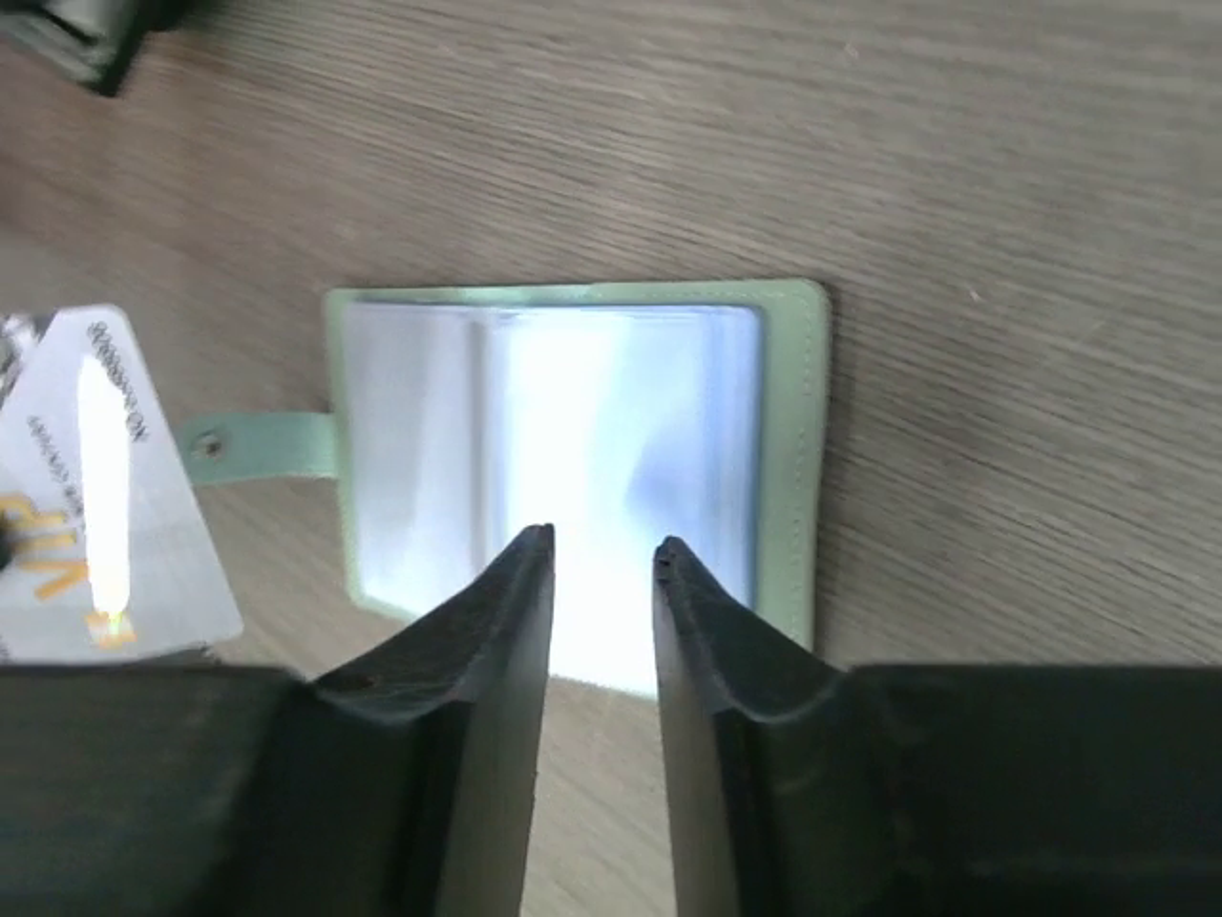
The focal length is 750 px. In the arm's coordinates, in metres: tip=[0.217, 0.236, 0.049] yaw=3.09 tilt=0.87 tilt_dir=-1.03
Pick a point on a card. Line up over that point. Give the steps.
Card: at (111, 577)
Where the gripper would land: (680, 512)
Gap right in the image ~ -0.093 m
Gap up in the image ~ -0.011 m
Image right, in the arm's axes = (cos(yaw), sin(yaw)) = (cos(3.09), sin(3.09)) = (-0.999, 0.052)
Image up, in the arm's axes = (-sin(yaw), cos(yaw)) = (-0.052, -0.999)
Move = gap right * image right + gap up * image up = -0.093 * (-0.999, 0.052) + (-0.011) * (-0.052, -0.999) = (0.093, 0.006) m
Goal = tip + move = (0.217, 0.236) + (0.093, 0.006) = (0.310, 0.242) m
Distance to move = sqrt(0.093**2 + 0.006**2) = 0.093 m
Already lined up (within 0.02 m)? 0.093 >= 0.02, so no
